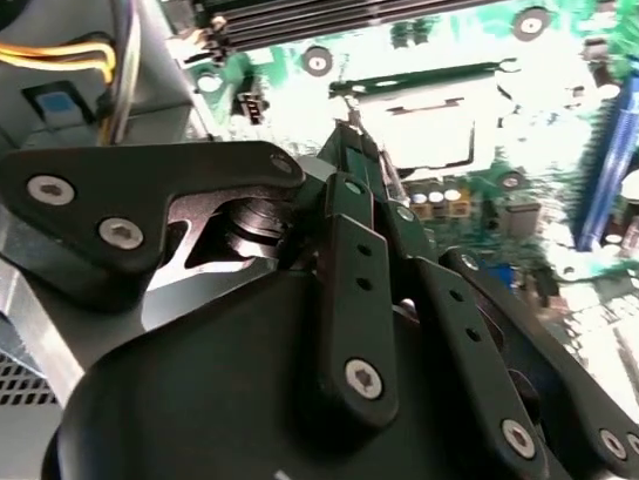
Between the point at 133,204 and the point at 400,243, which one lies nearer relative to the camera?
the point at 133,204

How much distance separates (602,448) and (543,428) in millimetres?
12

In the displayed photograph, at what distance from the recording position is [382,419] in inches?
2.60

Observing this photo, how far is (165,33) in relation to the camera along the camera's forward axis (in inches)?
6.21

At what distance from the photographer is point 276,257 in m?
0.121

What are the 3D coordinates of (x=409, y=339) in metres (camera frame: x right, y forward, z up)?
(0.018, 0.096, -0.020)

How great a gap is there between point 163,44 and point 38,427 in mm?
140

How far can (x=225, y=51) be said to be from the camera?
16.0 cm

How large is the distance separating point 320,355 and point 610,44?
162 millimetres

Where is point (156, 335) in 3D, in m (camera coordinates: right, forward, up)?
(-0.025, 0.069, -0.014)

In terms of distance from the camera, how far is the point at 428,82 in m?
0.177

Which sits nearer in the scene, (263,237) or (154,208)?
(154,208)

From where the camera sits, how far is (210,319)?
7.5cm

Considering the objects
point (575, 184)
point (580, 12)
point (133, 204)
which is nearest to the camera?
point (133, 204)

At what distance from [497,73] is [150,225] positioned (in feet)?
0.477

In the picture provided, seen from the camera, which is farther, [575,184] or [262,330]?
[575,184]

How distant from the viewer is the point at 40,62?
12.4cm

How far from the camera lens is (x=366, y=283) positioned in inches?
3.62

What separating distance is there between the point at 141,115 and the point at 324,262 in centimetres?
14.7

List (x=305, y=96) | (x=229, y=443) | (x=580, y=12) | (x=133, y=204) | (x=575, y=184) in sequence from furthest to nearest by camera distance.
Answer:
1. (x=575, y=184)
2. (x=305, y=96)
3. (x=580, y=12)
4. (x=133, y=204)
5. (x=229, y=443)

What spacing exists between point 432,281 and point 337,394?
0.152 ft

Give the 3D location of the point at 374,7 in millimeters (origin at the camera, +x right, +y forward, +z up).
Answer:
(18, 151, 75)

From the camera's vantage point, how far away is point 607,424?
95 mm
